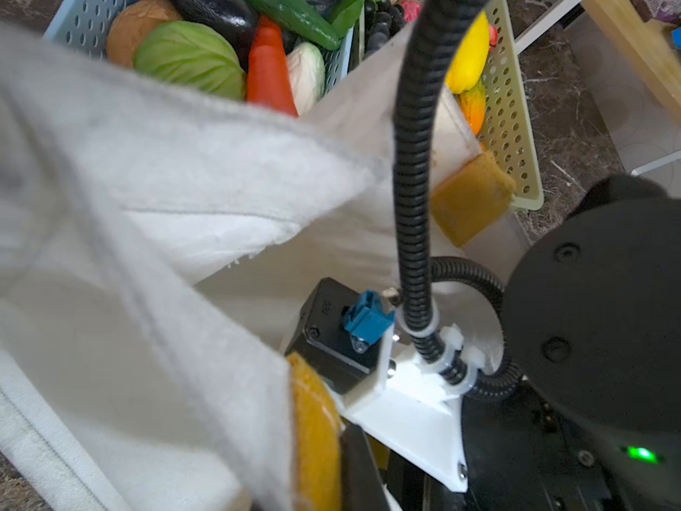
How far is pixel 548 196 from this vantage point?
1.765 feet

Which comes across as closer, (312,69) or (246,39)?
(246,39)

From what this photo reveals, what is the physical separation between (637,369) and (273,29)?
0.34 meters

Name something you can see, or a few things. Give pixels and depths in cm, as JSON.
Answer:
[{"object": "orange strap", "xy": [315, 451], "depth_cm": 7.3}]

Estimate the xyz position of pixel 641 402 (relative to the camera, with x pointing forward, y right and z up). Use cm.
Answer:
(8.1, 6.2, -2.8)

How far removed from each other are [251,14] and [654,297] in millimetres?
327

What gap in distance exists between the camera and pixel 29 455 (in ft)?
0.74

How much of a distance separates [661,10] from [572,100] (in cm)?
22.6

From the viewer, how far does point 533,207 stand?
0.38 metres

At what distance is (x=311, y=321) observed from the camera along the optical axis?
0.425 feet

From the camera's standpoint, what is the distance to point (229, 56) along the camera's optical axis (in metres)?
0.27

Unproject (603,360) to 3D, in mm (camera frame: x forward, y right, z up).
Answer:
(88, 59, -22)

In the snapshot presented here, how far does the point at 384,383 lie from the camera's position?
0.14 m

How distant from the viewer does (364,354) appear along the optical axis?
137 millimetres

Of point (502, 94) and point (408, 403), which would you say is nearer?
point (408, 403)

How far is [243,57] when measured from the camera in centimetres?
30.7

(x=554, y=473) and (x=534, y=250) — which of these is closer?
(x=534, y=250)

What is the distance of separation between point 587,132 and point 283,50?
54.6 cm
